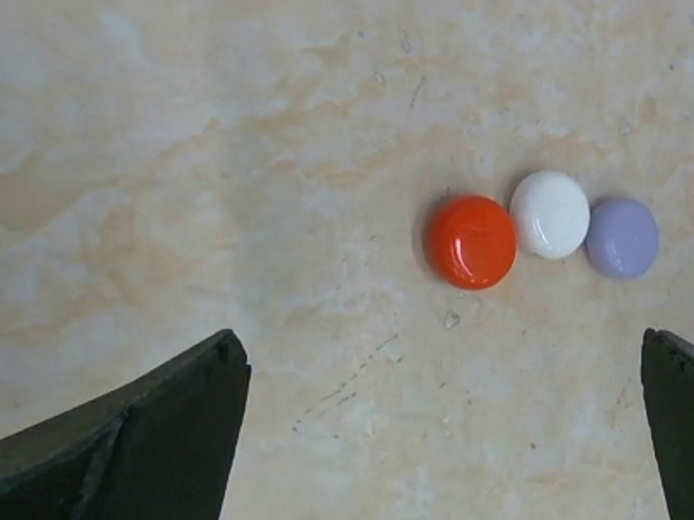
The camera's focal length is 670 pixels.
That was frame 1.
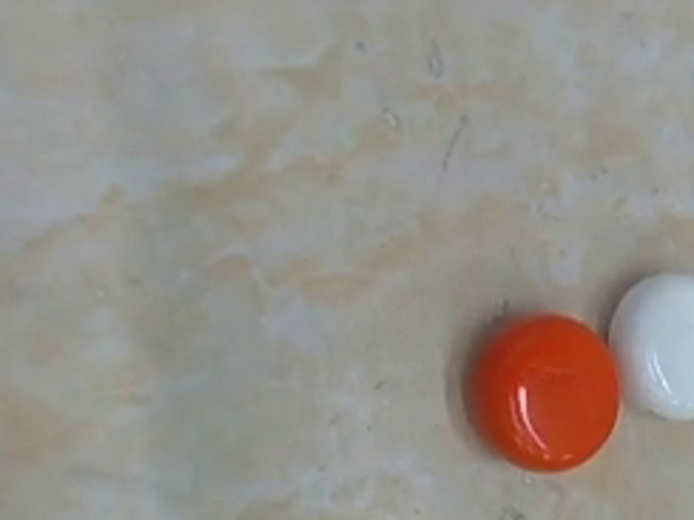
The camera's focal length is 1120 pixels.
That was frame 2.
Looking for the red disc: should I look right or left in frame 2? right
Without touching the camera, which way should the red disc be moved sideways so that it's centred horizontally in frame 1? left
